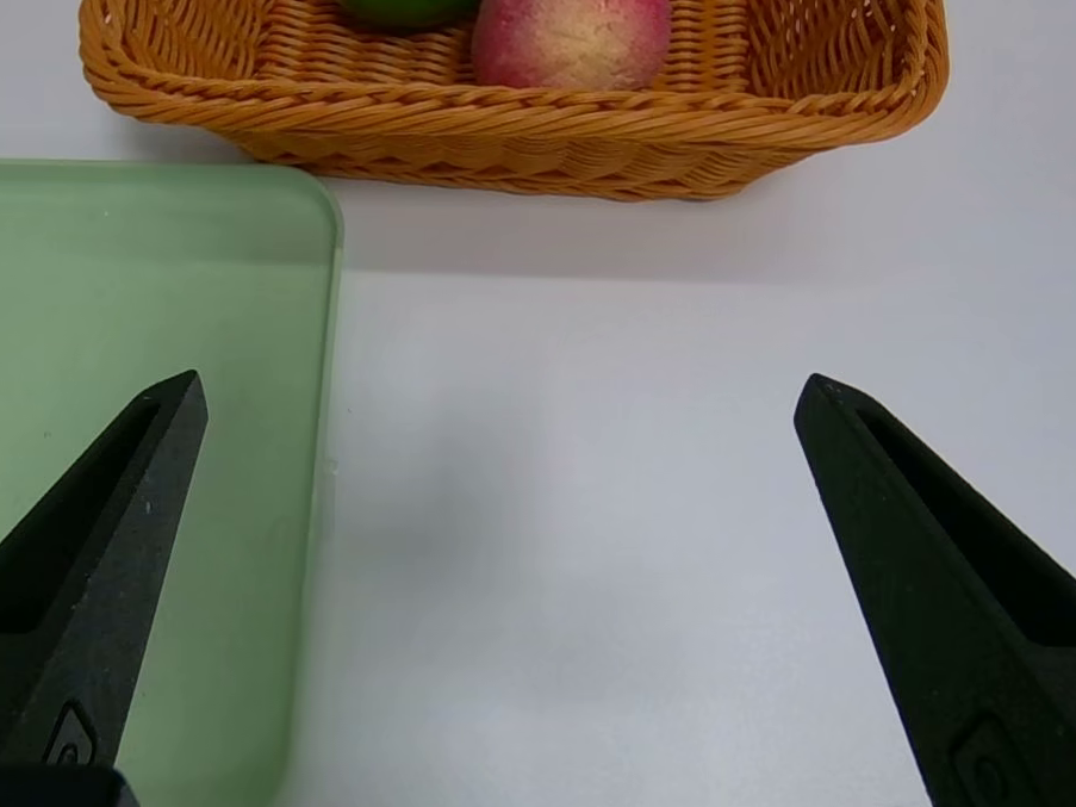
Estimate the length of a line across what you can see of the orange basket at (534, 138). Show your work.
True size ~ 28.3 cm
Opposite edges: (104, 100), (938, 100)
Size in the image = 938 - 104 = 834 px
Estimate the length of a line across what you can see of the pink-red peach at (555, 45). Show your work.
True size ~ 7.4 cm
Opposite edges: (473, 45), (667, 45)
Size in the image = 667 - 473 = 194 px
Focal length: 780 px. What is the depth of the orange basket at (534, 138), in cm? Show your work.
Distance = focal length * true size / size in the image = 780 * 28.3 / 834 = 26.5 cm
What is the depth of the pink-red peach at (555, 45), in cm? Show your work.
Distance = focal length * true size / size in the image = 780 * 7.4 / 194 = 29.8 cm
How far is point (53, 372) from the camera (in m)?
0.327
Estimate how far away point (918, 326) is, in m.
0.333
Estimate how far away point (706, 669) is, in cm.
28.4
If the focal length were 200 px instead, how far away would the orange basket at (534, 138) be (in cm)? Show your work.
Distance = focal length * true size / size in the image = 200 * 28.3 / 834 = 6.8 cm
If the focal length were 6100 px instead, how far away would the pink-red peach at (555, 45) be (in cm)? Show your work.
Distance = focal length * true size / size in the image = 6100 * 7.4 / 194 = 232.7 cm
